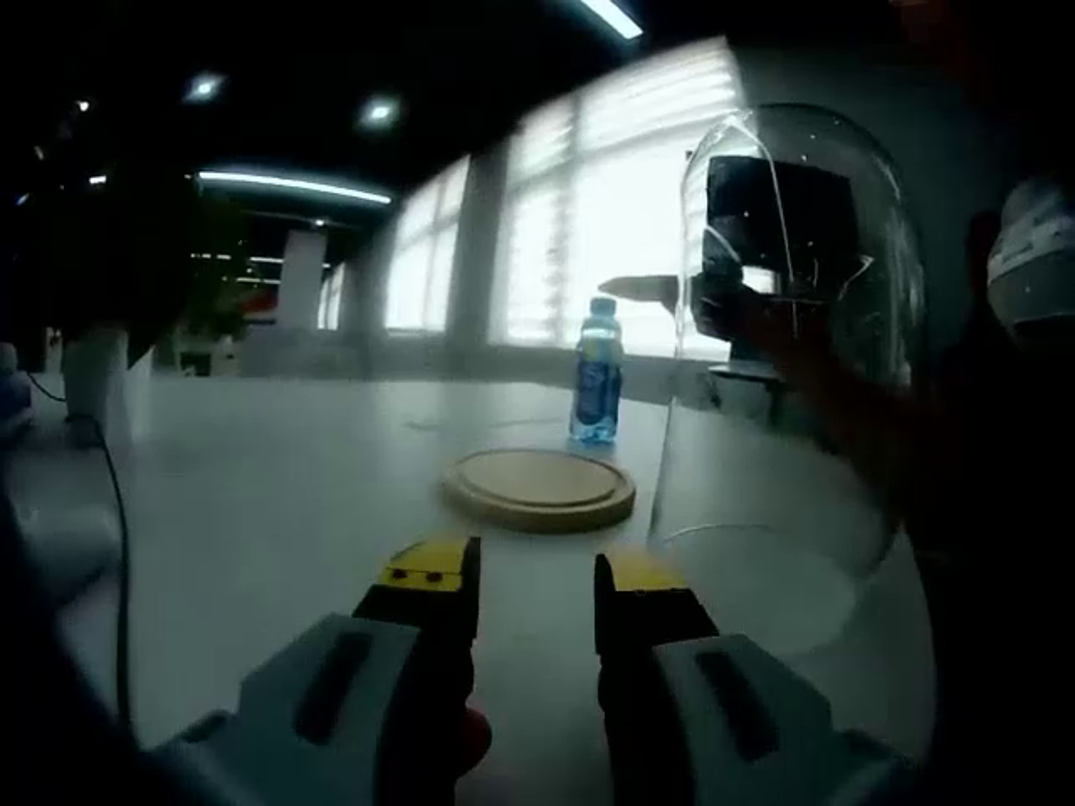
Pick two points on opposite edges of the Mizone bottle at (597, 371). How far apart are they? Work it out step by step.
Real size: about 6.8 cm
Opposite edges: (577, 369), (622, 374)
Size in the image = sqrt((622 - 577)^2 + (374 - 369)^2) = 45 px
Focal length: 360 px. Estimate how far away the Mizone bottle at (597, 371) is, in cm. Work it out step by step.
Distance = focal length * real size / size in the image = 360 * 6.8 / 45 = 54.4 cm
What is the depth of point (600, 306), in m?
0.521
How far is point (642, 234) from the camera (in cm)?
157.5
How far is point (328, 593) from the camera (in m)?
0.133
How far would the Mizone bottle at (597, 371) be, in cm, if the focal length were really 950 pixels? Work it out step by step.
Distance = focal length * real size / size in the image = 950 * 6.8 / 45 = 143.6 cm
